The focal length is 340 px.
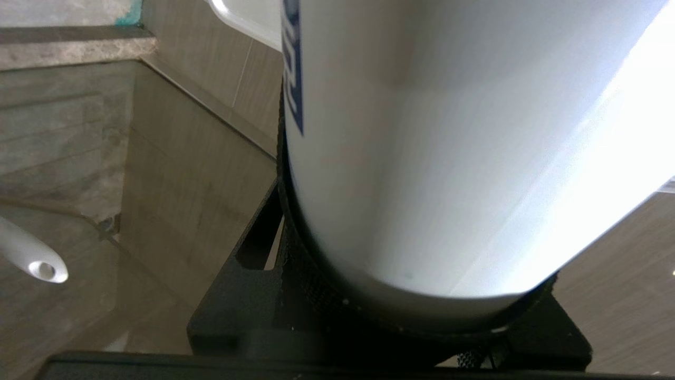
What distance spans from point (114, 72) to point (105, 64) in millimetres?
29

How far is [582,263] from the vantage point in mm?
564

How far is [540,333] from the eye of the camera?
73 mm

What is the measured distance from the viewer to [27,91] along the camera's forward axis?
0.591 m

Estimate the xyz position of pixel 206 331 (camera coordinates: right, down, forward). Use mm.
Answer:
(-27, 29, 68)

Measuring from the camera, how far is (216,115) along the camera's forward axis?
2.276 feet

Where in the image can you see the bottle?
[449,158]

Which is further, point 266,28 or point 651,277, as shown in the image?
point 651,277

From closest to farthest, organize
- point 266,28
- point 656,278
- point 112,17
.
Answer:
point 266,28 < point 656,278 < point 112,17

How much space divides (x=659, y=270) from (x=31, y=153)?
3.765 feet

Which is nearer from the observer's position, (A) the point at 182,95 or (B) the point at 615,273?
(B) the point at 615,273

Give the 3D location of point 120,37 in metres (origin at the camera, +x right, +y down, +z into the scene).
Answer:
(-0.431, -0.299, 0.662)

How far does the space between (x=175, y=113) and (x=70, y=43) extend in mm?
205

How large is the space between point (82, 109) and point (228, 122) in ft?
1.022

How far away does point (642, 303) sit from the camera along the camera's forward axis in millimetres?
552

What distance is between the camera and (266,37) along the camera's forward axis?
10.61 inches

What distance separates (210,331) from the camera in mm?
68

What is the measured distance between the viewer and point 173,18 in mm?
671
